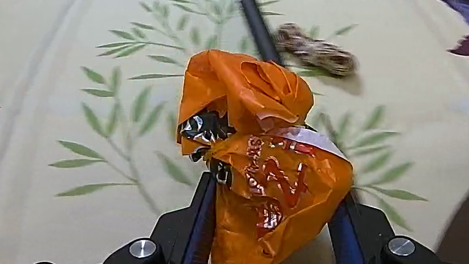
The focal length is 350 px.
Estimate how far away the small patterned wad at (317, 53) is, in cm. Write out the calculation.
True size ≈ 5.4 cm
Edge pixels: (275, 32), (354, 72)
Size in pixels = √((354 - 275)² + (72 - 32)²) = 89 px
Depth = focal length · true size / size in pixels = 350 · 5.4 / 89 = 21.2 cm
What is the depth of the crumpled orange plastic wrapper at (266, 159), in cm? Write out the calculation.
True size ≈ 6.1 cm
Edge pixels: (238, 53), (291, 255)
Size in pixels = √((291 - 238)² + (255 - 53)²) = 209 px
Depth = focal length · true size / size in pixels = 350 · 6.1 / 209 = 10.2 cm
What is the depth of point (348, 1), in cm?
26.4
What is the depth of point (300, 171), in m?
0.092
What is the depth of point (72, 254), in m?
0.123
